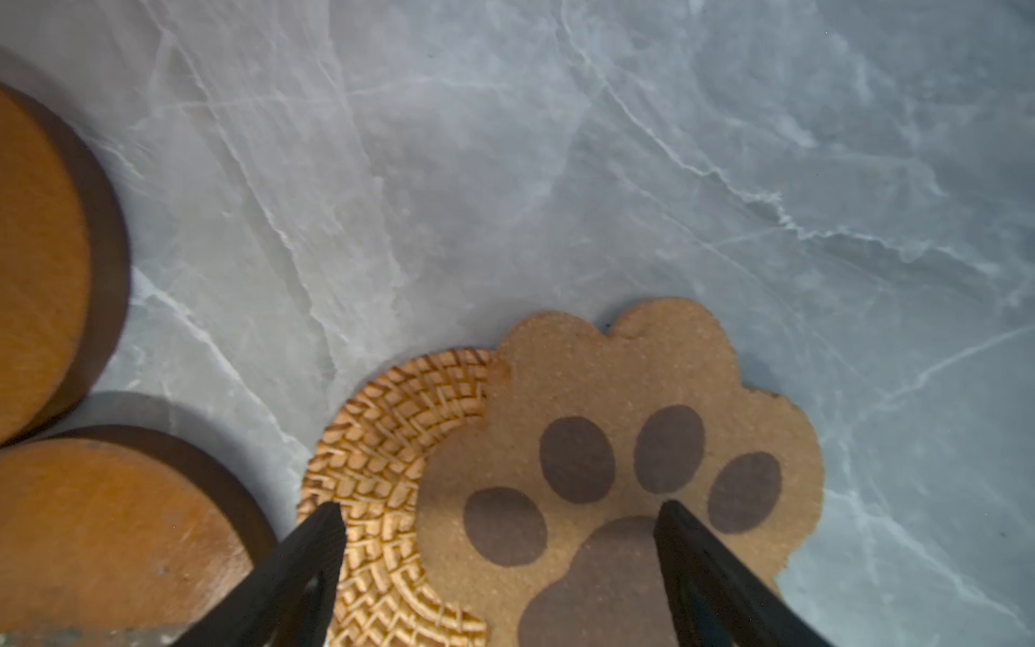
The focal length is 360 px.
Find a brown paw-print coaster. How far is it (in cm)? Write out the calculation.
Location: (623, 423)
Opposite edges: (423, 477), (822, 469)
Size in pixels = √((822 - 423)² + (477 - 469)²) = 399 px
True size ≈ 11.8 cm
Depth = focal length · true size / size in pixels = 360 · 11.8 / 399 = 10.6 cm
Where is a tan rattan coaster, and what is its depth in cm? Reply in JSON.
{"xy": [426, 398], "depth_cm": 10.7}
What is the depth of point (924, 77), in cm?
11.4
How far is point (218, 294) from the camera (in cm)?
11.2
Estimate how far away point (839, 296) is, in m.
0.115
